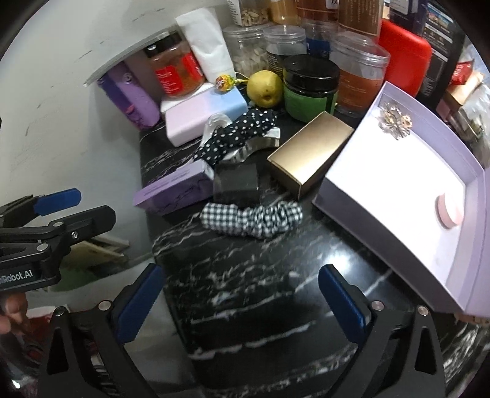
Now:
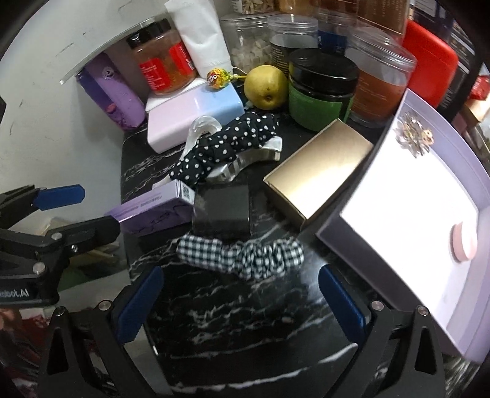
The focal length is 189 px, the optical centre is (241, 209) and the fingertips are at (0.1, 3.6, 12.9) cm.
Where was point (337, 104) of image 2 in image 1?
[323, 99]
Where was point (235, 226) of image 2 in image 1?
[247, 194]
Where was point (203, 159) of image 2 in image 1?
[220, 144]
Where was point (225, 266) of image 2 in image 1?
[241, 224]
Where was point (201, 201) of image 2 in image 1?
[218, 179]
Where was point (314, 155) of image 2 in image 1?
[306, 138]
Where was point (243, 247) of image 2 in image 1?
[254, 208]
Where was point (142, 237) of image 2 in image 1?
[165, 215]
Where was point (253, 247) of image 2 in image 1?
[262, 208]
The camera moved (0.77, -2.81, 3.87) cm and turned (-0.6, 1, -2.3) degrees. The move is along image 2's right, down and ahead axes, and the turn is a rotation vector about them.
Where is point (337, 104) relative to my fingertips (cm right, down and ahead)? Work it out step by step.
Same point in image 1: (323, 99)
Lens distortion: too large to triangulate
Depth by eye ~ 14.1 cm
Right of the camera ~ 9.0 cm
Down from the camera ~ -9.8 cm
From the fingertips = (right, down, depth) - fingertips = (9.0, -9.8, 14.1) - (0.1, 3.6, 12.9) = (8.9, -13.4, 1.2) cm
Would the fingertips close on that exact spot? no
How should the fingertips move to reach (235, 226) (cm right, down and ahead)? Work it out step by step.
Same point in image 1: (247, 194)
Lens distortion: small
Without the rotation = (247, 194) rotated by (0.6, -1, 2.3) degrees = (244, 192)
Disparity in y = 192 - 226 = -34 px
Pixels from centre = 192 - 209 = -17 px
Depth = (focal length * move down - pixels from centre * move ahead) / disparity = (189 * (-2.81) - (-17) * 3.87) / (-34) = (-531.09 - (-65.79)) / (-34) = -465.3 / (-34) = 13.7 cm
Right of the camera = (x - centre x) * depth / focal length = (235 - 241) * 13.7 / 189 = -0.4 cm
Down from the camera = (y - centre y) * depth / focal length = (226 - 209) * 13.7 / 189 = 1.2 cm
From the fingertips = (right, down, depth) - fingertips = (-0.4, 1.2, 13.7) - (0.1, 3.6, 12.9) = (-0.5, -2.4, 0.8) cm
Would the fingertips close on that exact spot? no
